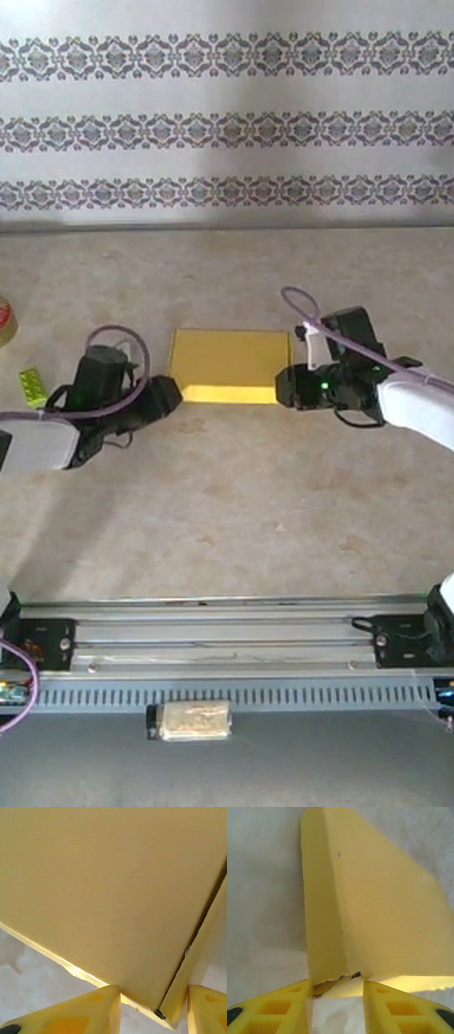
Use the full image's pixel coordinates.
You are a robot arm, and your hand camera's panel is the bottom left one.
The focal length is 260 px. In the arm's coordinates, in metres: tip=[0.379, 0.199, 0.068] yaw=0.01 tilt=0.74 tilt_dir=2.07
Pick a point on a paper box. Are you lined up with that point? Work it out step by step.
Paper box: at (106, 860)
Going straight down, the gripper lands at: (154, 998)
Error right in the picture ≈ -0.025 m
Error up in the picture ≈ 0.058 m
Picture right, in the arm's axes = (cos(yaw), sin(yaw)) = (cos(0.01), sin(0.01)) = (1.000, 0.010)
Picture up, in the arm's axes = (-sin(yaw), cos(yaw)) = (-0.010, 1.000)
Move = error right × picture right + error up × picture up = -0.025 × (1.000, 0.010) + 0.058 × (-0.010, 1.000) = (-0.026, 0.058) m
Goal = tip + move = (0.379, 0.199) + (-0.026, 0.058) = (0.353, 0.257) m
Length of the move = √((-0.026)² + 0.058²) = 0.064 m
Lined up (within 0.02 m)? 0.064 ≥ 0.02, so no
